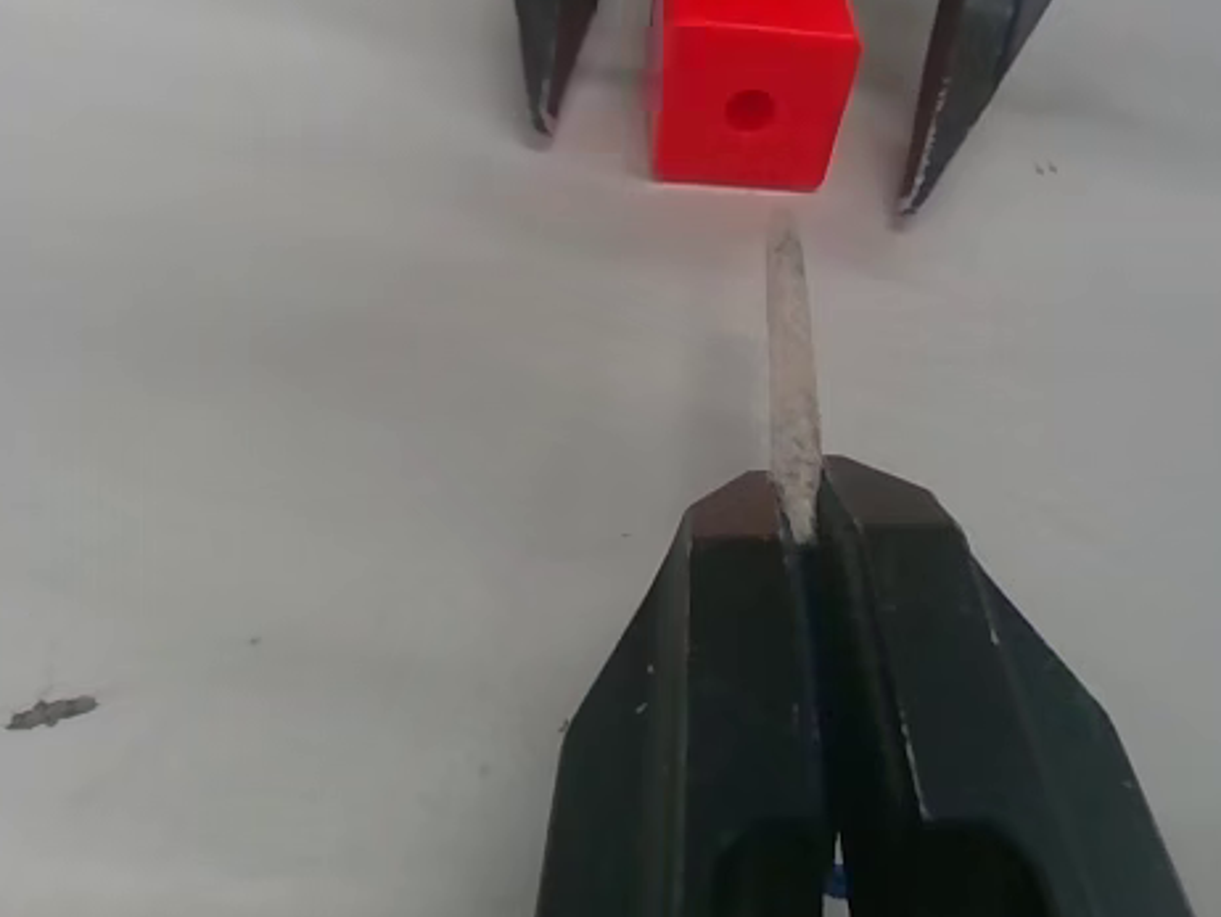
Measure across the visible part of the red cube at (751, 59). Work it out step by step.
Physical span ≈ 2.9 cm
Opposite edges: (650, 50), (855, 69)
Apparent span = √((855 − 650)² + (69 − 50)²) = 206 px
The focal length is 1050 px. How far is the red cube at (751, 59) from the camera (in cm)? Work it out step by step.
Distance = focal length × physical span ÷ apparent span = 1050 × 2.9 ÷ 206 = 14.8 cm
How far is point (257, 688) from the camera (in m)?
0.10
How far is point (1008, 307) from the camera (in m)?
0.15
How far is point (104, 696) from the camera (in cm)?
10.2
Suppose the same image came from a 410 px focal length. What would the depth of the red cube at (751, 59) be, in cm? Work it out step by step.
Distance = focal length × physical span ÷ apparent span = 410 × 2.9 ÷ 206 = 5.8 cm
